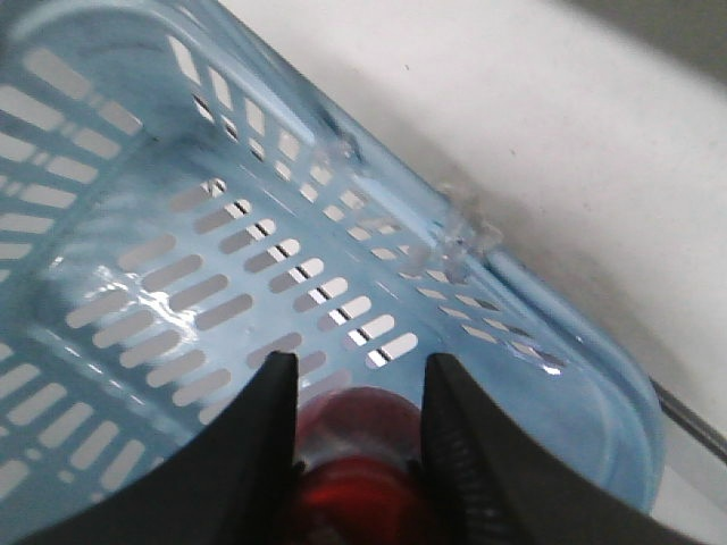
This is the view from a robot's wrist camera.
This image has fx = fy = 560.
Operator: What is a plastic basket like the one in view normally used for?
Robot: It is normally used for holding, storing or carrying things.
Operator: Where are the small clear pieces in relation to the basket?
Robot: The small clear pieces are on the rim of the basket.
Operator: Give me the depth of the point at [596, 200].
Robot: Estimated at 10.7 in.
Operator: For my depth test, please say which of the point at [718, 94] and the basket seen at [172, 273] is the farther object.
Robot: The more distant is the basket seen at [172, 273].
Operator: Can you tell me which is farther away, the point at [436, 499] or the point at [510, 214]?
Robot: That would be the point at [510, 214].
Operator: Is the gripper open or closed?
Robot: Open, with its fingers apart
